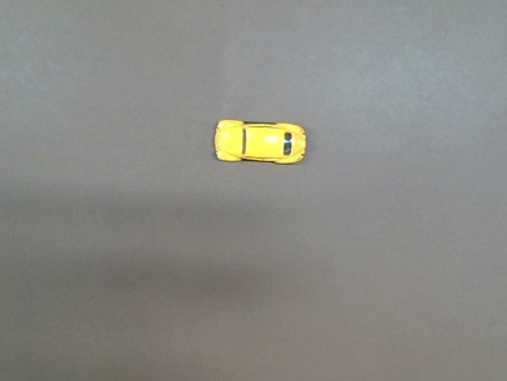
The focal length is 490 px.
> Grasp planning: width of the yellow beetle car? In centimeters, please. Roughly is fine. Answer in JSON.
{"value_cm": 4}
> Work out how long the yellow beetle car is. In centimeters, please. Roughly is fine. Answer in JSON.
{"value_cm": 10}
